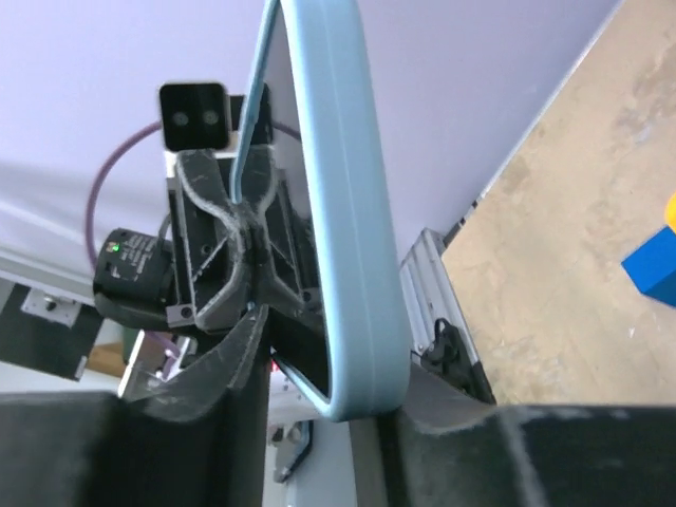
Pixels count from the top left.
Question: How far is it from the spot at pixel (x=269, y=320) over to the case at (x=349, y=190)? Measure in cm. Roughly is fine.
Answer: 7

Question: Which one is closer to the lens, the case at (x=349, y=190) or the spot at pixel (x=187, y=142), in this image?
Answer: case at (x=349, y=190)

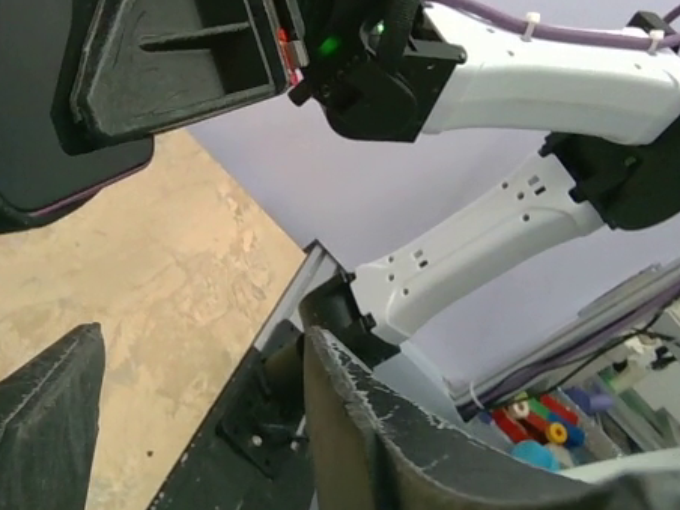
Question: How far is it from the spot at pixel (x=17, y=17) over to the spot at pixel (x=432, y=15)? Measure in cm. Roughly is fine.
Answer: 26

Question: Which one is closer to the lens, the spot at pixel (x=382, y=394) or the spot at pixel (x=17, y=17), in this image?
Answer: spot at pixel (x=382, y=394)

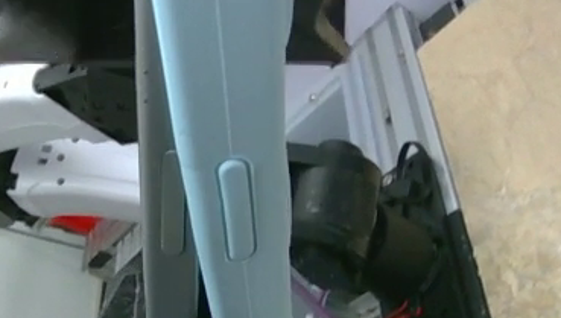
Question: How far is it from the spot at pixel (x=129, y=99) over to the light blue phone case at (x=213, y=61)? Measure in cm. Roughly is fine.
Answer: 22

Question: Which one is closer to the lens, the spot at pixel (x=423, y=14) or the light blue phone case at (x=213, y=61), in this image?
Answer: light blue phone case at (x=213, y=61)

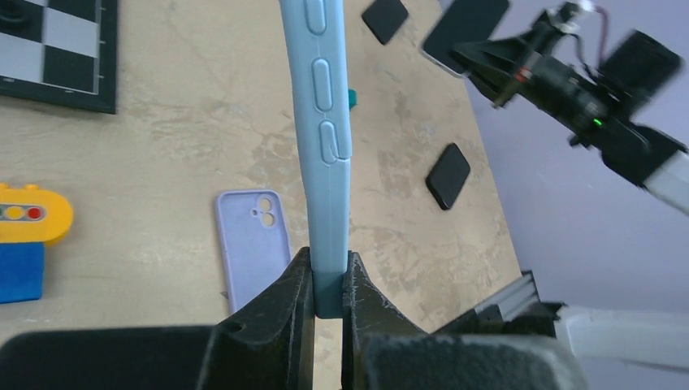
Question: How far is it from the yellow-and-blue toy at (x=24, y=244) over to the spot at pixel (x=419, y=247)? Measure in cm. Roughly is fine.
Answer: 48

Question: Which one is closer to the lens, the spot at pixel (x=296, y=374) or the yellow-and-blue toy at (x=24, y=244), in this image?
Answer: spot at pixel (x=296, y=374)

